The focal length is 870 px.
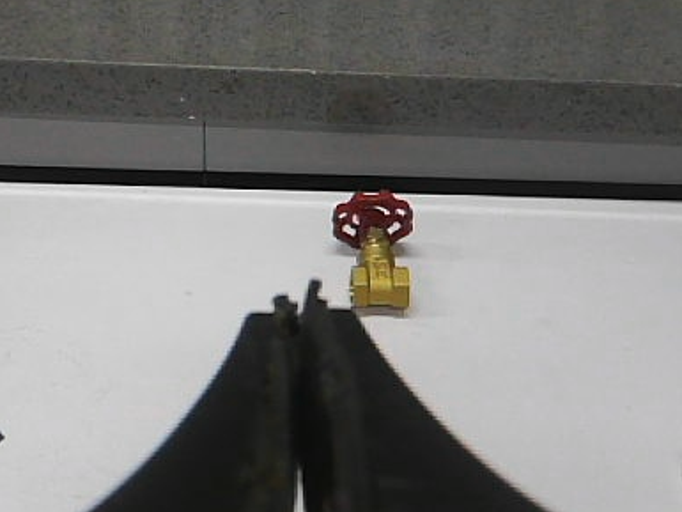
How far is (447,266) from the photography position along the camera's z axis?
569mm

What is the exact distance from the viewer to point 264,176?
2.055 ft

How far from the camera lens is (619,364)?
1.663 feet

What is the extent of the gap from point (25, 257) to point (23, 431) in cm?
14.6

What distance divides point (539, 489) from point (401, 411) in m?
0.36

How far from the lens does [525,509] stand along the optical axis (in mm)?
76

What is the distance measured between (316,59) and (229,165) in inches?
3.93

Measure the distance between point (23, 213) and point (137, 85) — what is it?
0.12m

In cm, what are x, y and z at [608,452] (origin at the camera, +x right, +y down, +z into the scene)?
(13.2, 9.6, 45.5)

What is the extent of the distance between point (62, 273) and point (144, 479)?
19.01 inches

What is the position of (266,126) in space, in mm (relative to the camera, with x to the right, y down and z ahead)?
(-52, -90, 597)

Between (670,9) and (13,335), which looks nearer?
(13,335)

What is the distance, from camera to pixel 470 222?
611 millimetres

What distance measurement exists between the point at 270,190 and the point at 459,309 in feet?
0.57

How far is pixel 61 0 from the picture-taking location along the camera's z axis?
63.7cm

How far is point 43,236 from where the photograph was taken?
0.56 m

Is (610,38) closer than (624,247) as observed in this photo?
No

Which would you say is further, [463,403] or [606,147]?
[606,147]

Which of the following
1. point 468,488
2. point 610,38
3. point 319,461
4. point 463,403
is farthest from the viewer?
point 610,38

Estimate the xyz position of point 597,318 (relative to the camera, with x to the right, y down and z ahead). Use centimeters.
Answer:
(15.3, 3.6, 53.8)

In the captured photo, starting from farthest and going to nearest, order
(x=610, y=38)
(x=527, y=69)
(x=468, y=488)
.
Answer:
(x=610, y=38) → (x=527, y=69) → (x=468, y=488)

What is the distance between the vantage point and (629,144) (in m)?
0.62

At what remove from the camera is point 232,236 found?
58.0cm
